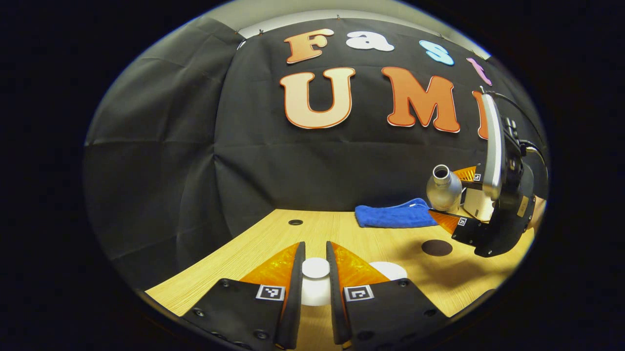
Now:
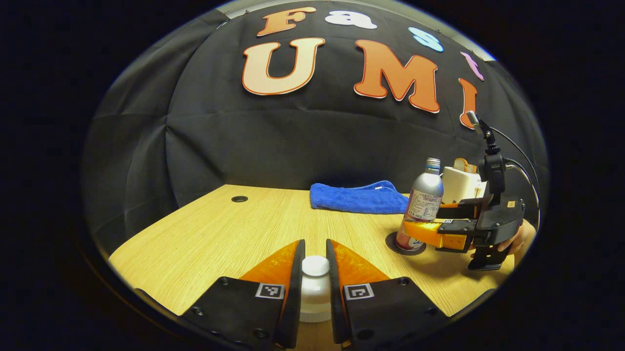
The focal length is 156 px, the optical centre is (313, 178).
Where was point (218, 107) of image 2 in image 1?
[265, 139]
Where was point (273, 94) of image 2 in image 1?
[318, 128]
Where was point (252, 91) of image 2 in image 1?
[298, 124]
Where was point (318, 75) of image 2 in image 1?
[355, 108]
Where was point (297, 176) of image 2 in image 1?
[343, 200]
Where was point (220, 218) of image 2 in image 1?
[284, 239]
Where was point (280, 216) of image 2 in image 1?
[336, 235]
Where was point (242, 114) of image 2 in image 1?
[290, 146]
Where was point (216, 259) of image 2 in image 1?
hidden
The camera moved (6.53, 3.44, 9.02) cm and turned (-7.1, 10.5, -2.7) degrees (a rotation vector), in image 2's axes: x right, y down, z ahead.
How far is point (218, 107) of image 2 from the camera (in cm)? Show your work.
Match in image 1: (265, 139)
Lens distortion: too large to triangulate
Depth by eye ≈ 46.5 cm
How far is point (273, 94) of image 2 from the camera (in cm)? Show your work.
Match in image 1: (318, 128)
Lens distortion: too large to triangulate
Depth by eye ≈ 46.4 cm
